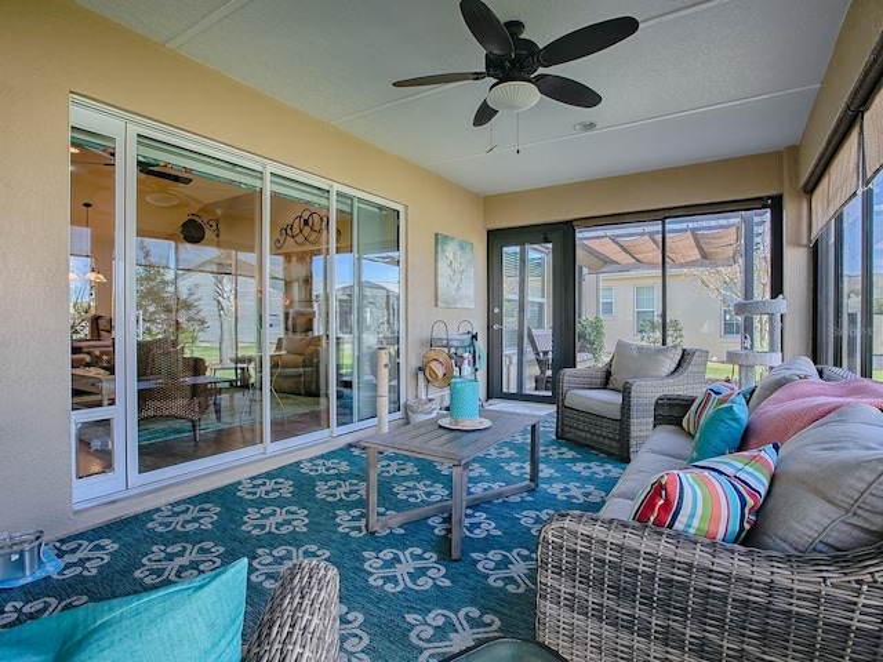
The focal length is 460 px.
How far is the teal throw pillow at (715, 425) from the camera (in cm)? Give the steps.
Endpoints: (750, 389), (689, 462)
True span ≈ 38.9 cm
Apparent span = √((750 − 689)² + (462 − 389)²) = 95 px
Distance = focal length × true span / apparent span = 460 × 38.9 / 95 = 188.4 cm
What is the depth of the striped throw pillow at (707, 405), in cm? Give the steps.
Endpoints: (729, 381), (682, 428)
True span ≈ 36.7 cm
Apparent span = √((729 − 682)² + (428 − 381)²) = 66 px
Distance = focal length × true span / apparent span = 460 × 36.7 / 66 = 255.8 cm
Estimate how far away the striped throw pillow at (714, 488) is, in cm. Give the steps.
Endpoints: (638, 496), (766, 495)
True span ≈ 29.5 cm
Apparent span = √((766 − 638)² + (496 − 495)²) = 128 px
Distance = focal length × true span / apparent span = 460 × 29.5 / 128 = 106.0 cm
